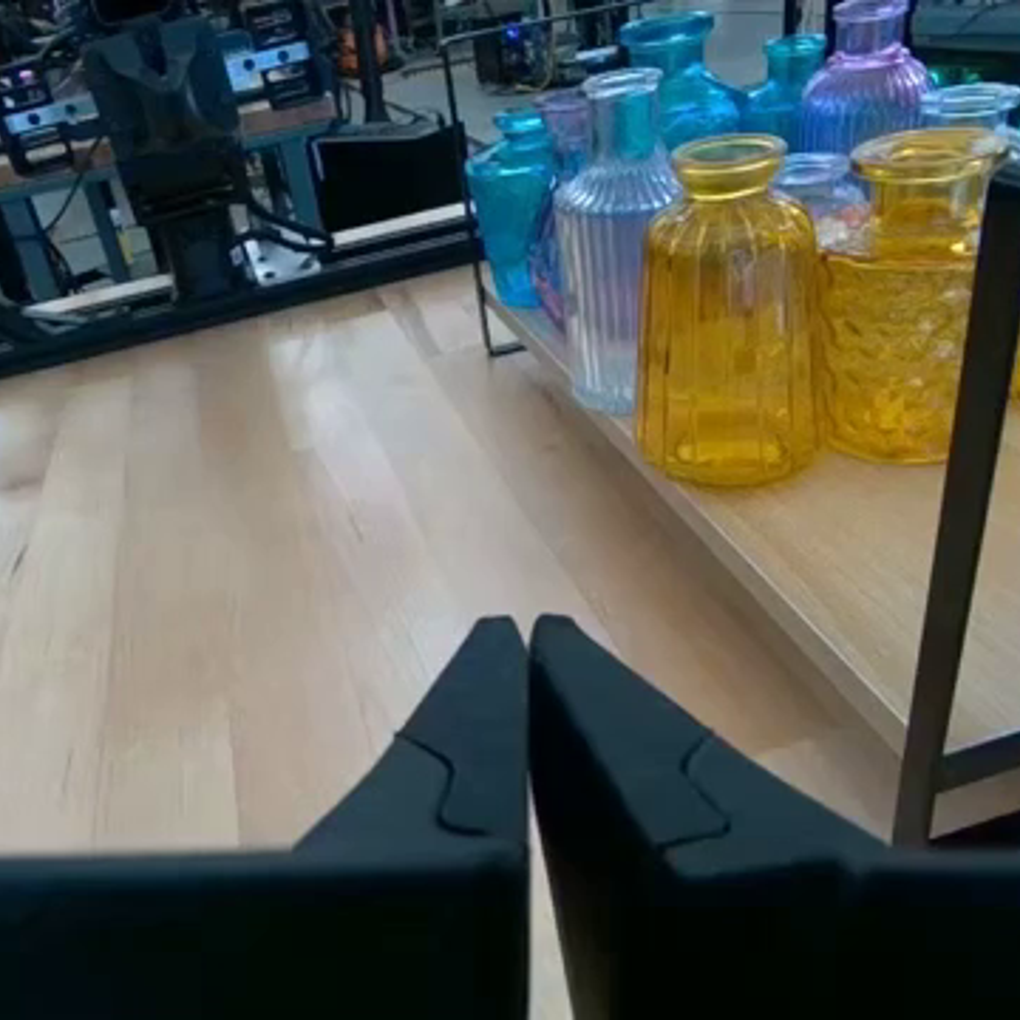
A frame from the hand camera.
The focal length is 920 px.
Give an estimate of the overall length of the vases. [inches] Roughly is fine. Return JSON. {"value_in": 5}
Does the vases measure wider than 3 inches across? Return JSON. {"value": false}
